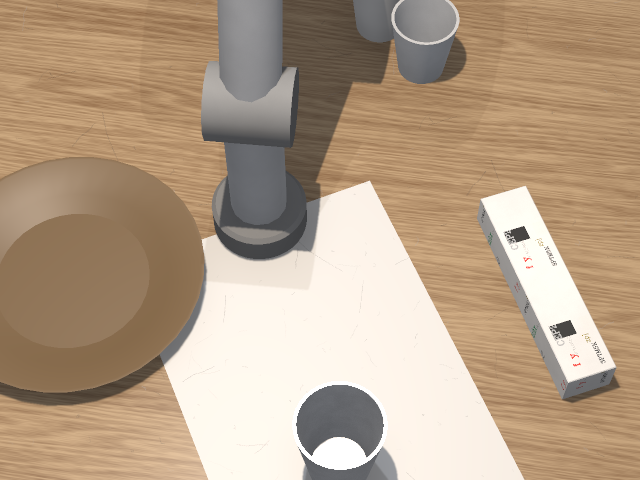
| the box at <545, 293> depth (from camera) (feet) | 3.9 |
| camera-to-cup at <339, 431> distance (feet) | 3.8 |
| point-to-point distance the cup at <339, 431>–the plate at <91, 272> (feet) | 0.9 |
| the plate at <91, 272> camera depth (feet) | 4.1 |
